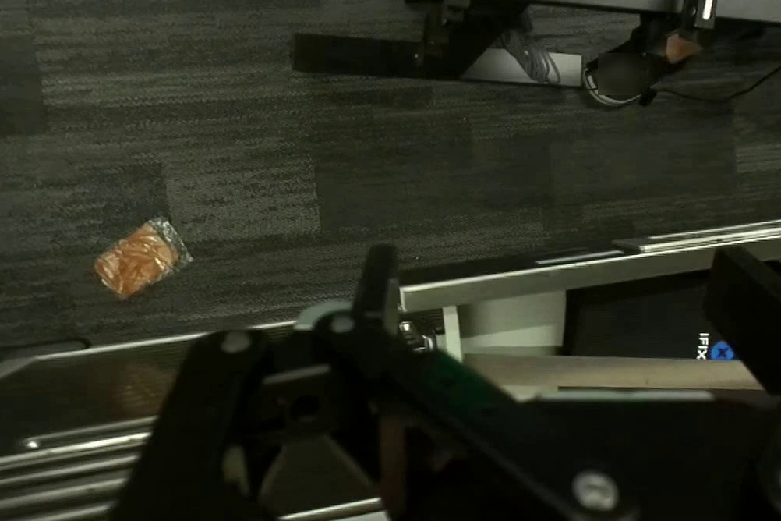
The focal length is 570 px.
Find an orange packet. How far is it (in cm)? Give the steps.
Pixel: (136, 260)
Edge pixels: (102, 282), (178, 236)
Size in the image = √((178 - 102)² + (282 - 236)²) = 89 px
Actual size ≈ 18.8 cm
Distance from the camera = focal length × actual size / size in the image = 570 × 18.8 / 89 = 120.4 cm
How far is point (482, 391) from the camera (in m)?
0.09
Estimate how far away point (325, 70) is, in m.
1.32
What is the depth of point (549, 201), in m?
1.42
